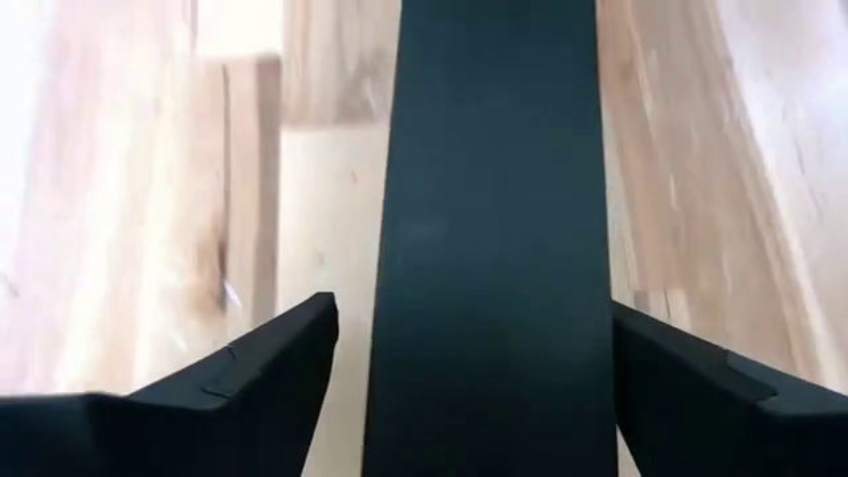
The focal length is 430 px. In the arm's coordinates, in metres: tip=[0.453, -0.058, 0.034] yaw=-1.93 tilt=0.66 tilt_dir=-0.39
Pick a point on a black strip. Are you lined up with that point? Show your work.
Black strip: pixel (490, 396)
Where the gripper would land, going straight down: (467, 317)
Gap right in the image ≈ 0.001 m
Gap up in the image ≈ -0.018 m
Image right, in the arm's axes = (cos(yaw), sin(yaw)) = (cos(-1.93), sin(-1.93)) = (-0.352, -0.936)
Image up, in the arm's axes = (-sin(yaw), cos(yaw)) = (0.936, -0.352)
Move = gap right × image right + gap up × image up = 0.001 × (-0.352, -0.936) + (-0.018) × (0.936, -0.352) = (-0.017, 0.005) m
Goal = tip + move = (0.453, -0.058) + (-0.017, 0.005) = (0.436, -0.053) m
Distance to move = √((-0.017)² + 0.005²) = 0.018 m
Lined up (within 0.02 m)? 0.018 < 0.02, so yes
